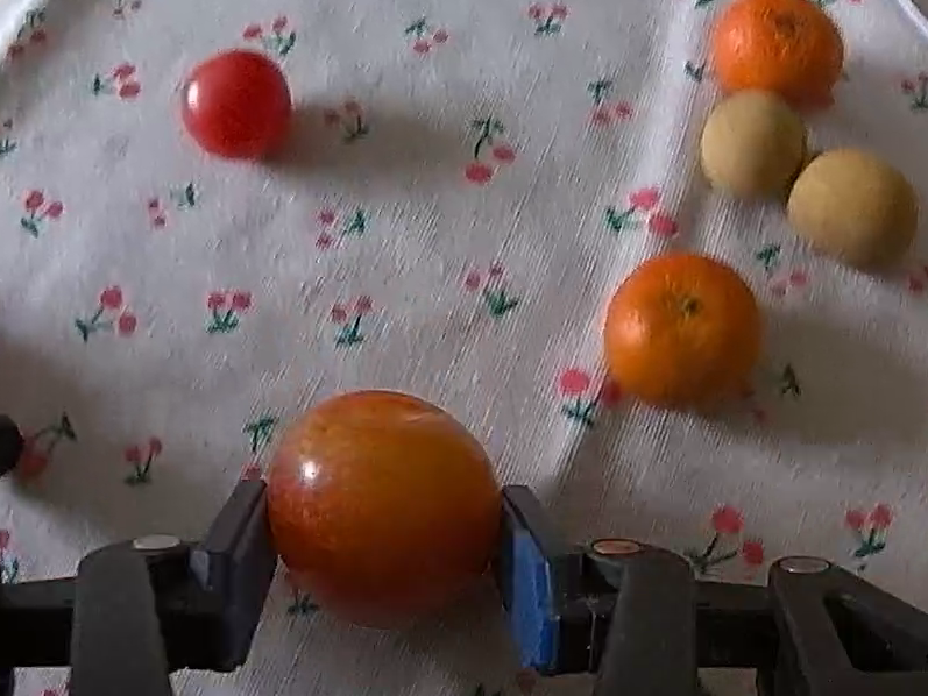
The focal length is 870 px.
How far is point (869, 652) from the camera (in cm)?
7.2
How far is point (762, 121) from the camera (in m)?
0.172
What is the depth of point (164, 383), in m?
0.195
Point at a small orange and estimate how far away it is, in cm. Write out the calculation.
Pixel: (685, 317)
Edge pixels: (682, 254), (682, 407)
Apparent size = 407 - 254 = 153 px
Actual size ≈ 2.9 cm
Depth = focal length * actual size / apparent size = 870 * 2.9 / 153 = 16.5 cm
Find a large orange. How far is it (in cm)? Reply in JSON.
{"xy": [776, 43], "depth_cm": 17.8}
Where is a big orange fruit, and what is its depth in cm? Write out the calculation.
Pixel: (381, 490)
Edge pixels: (321, 404), (444, 606)
Apparent size = sqrt((444 - 321)^2 + (606 - 404)^2) = 237 px
Actual size ≈ 3.6 cm
Depth = focal length * actual size / apparent size = 870 * 3.6 / 237 = 13.2 cm
